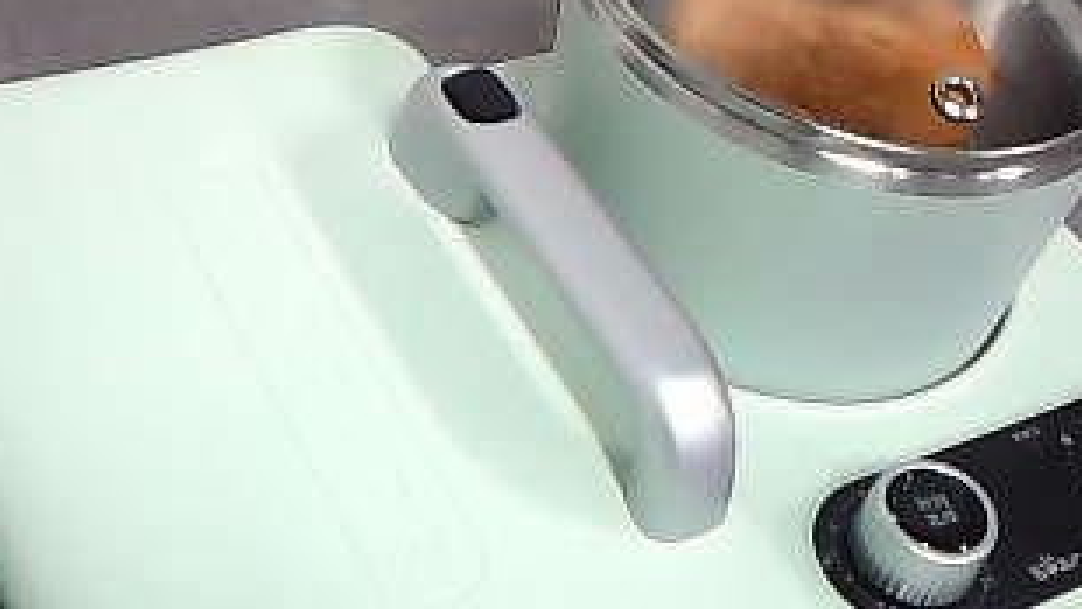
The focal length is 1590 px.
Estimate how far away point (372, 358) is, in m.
0.388
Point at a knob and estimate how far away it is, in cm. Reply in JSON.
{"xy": [926, 530], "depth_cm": 39.4}
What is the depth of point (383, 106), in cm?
45.1
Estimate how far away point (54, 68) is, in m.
0.571
